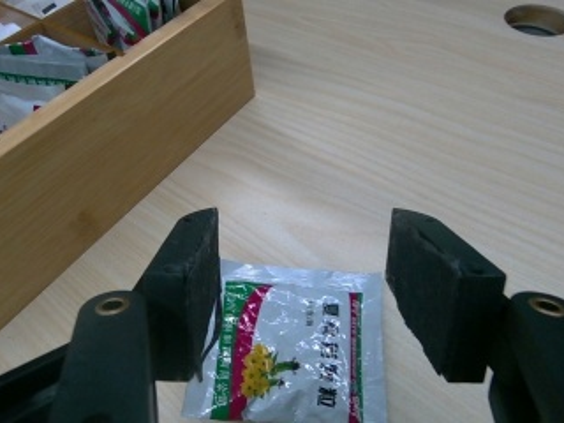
Operator: Which sits further from the lens, pixel (87, 224) or pixel (295, 87)? Tell me briefly.
Robot: pixel (295, 87)
Operator: Tell me which of pixel (289, 37) and pixel (141, 226) sits nearer to the lens. Answer in a sentence.
Robot: Pixel (141, 226) is in front.
Operator: How far is pixel (275, 302) from where the picture was taken? I need it in cm. Tell me briefly.
Robot: Roughly 17.9 cm.
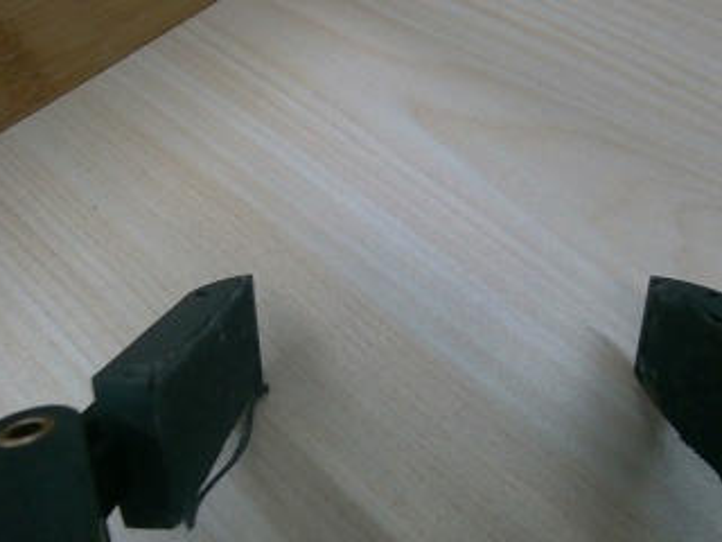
Operator: Which sits further from the lens, pixel (463, 326) or pixel (639, 120)? Tell me briefly.
Robot: pixel (639, 120)
Operator: Tell me which of pixel (107, 184) and pixel (238, 414) sits nearer to the lens. Answer in a sentence.
Robot: Pixel (238, 414) is in front.
Operator: How far is pixel (409, 116) from where the picture was taken? I need it in cm. Tell me briefly.
Robot: Roughly 13.9 cm.
